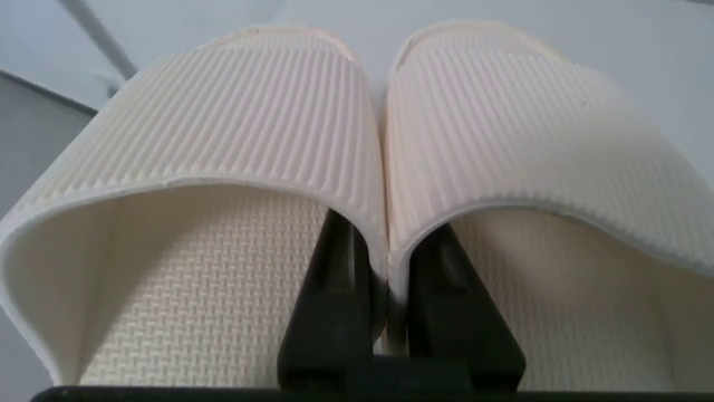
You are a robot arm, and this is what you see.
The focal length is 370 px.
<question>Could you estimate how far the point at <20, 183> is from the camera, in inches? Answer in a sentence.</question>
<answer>The point at <20, 183> appears at a camera distance of 55.1in.</answer>
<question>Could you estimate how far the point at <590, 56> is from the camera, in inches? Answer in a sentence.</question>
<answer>The point at <590, 56> appears at a camera distance of 11.7in.</answer>
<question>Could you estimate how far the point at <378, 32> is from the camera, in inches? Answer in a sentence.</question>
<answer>The point at <378, 32> appears at a camera distance of 13.5in.</answer>
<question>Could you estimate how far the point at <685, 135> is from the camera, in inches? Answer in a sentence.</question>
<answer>The point at <685, 135> appears at a camera distance of 9.8in.</answer>
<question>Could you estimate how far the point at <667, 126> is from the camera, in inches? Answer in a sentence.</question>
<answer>The point at <667, 126> appears at a camera distance of 10.0in.</answer>
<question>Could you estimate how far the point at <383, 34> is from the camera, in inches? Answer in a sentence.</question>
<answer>The point at <383, 34> appears at a camera distance of 13.5in.</answer>
